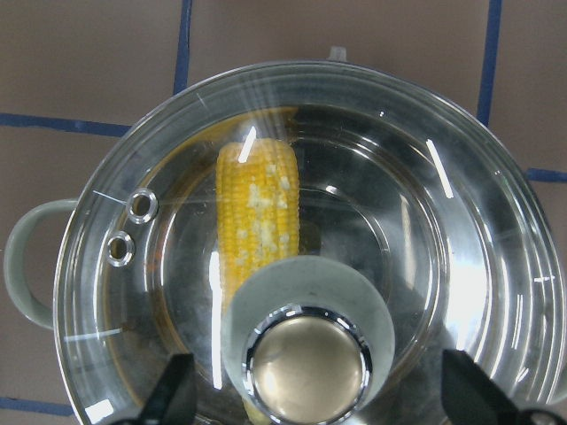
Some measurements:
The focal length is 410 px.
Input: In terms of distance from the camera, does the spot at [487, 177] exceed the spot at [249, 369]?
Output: Yes
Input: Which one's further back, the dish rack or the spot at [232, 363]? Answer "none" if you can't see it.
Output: none
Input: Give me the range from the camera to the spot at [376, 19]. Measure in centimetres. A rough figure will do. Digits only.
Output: 32
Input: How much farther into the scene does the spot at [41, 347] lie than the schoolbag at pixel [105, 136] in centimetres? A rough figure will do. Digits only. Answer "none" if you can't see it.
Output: none
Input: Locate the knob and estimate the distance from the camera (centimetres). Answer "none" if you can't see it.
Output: [308, 353], 14 cm
